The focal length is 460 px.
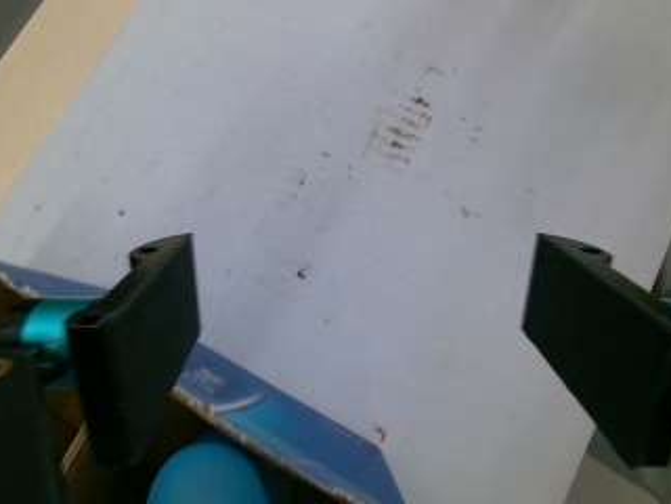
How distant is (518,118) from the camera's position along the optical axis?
1.293 feet

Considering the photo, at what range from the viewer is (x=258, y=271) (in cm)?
36.1

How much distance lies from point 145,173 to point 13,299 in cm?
15.0

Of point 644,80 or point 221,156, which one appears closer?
point 221,156

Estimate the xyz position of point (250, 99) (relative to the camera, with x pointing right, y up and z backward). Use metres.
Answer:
(-0.073, 0.130, -0.386)

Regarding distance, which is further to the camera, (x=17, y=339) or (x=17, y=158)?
(x=17, y=158)

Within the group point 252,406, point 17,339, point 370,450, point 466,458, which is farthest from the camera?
point 466,458

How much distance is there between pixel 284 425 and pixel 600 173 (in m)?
0.332

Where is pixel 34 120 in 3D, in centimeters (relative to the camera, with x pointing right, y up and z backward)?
(-26.5, 11.6, -39.1)

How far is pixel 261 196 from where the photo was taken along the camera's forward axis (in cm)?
37.2

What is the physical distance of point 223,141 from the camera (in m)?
0.379

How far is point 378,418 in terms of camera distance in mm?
346

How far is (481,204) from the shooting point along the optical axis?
37.9 centimetres

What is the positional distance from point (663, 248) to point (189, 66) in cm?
42.7

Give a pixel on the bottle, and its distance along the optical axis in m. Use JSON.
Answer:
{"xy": [208, 473], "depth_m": 0.181}

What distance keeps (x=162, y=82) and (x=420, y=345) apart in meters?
0.307

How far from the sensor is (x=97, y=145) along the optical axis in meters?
0.373

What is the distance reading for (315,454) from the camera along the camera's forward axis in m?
0.222
